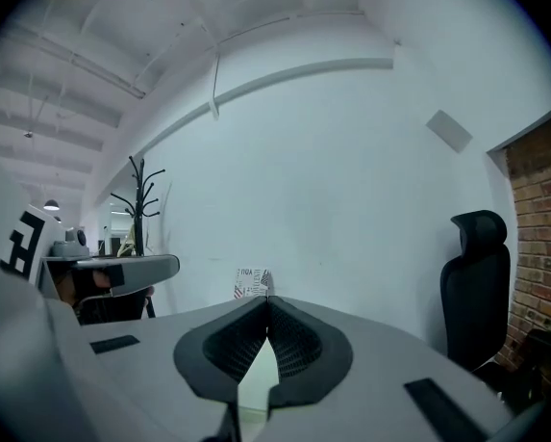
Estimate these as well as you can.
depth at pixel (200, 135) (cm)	90.1
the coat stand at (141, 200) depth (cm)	73.4
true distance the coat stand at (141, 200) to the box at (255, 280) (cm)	88.5
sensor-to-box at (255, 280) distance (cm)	64.7
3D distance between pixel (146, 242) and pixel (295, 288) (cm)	129.5
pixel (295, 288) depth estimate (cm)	63.8
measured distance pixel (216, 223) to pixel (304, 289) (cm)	58.0
